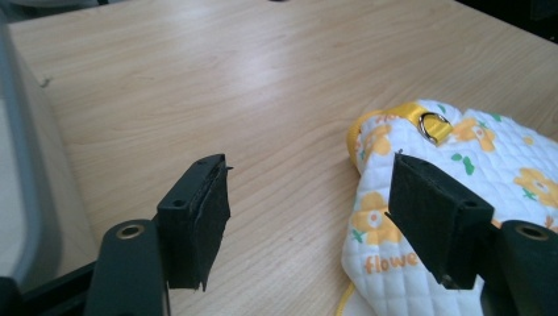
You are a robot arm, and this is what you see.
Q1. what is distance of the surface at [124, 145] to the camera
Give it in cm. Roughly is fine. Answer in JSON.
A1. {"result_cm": 24}

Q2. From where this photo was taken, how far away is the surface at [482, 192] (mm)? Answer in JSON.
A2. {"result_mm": 148}

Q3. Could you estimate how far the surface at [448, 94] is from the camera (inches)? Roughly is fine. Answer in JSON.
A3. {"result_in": 12}

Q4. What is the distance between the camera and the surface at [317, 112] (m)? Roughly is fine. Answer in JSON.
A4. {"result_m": 0.28}

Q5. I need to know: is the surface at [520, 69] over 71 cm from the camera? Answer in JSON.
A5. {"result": false}

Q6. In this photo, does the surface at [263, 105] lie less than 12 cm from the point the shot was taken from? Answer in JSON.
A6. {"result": false}

